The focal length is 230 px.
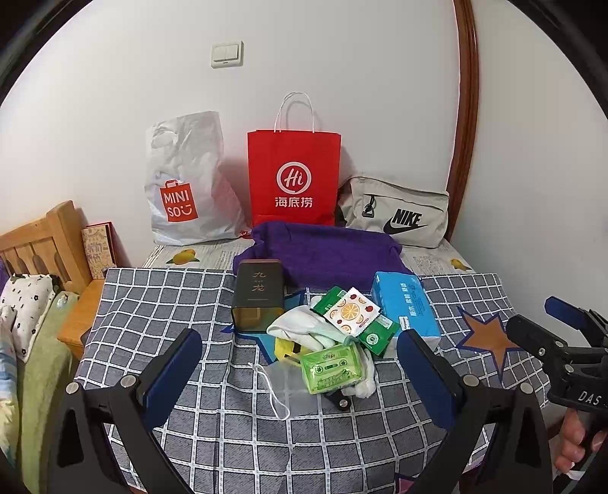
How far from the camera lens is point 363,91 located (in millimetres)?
537

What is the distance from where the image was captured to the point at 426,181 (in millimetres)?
721

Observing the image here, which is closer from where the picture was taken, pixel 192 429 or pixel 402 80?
pixel 192 429

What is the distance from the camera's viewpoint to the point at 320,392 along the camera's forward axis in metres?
0.261

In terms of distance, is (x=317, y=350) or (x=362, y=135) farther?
(x=362, y=135)

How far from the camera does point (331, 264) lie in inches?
20.35

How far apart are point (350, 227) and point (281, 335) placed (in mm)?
429

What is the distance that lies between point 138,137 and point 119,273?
43.5 cm

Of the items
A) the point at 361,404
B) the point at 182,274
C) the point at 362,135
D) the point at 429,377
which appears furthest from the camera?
the point at 362,135

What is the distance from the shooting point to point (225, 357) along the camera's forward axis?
30.8cm

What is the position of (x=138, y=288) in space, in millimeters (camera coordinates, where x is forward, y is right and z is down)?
(408, -342, 51)

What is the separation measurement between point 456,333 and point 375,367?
0.192 metres

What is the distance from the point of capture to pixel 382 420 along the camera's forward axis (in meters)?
0.243

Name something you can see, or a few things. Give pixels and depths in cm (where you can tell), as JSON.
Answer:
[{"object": "white Miniso bag", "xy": [186, 182], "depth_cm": 44.5}, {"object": "green packet", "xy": [376, 334], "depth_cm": 30.8}, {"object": "mesh drawstring pouch", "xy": [283, 380]}, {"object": "grey checked cloth", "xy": [190, 304], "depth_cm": 39.3}, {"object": "grey Nike bag", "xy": [395, 213], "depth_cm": 58.7}, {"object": "orange-print wipe packet", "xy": [351, 311], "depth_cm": 33.2}]

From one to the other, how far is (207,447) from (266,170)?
0.565 m

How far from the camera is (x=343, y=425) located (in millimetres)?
241

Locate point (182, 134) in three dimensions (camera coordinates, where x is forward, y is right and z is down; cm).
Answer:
(38.5, -24.2, -26.9)

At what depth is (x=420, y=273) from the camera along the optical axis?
525 mm
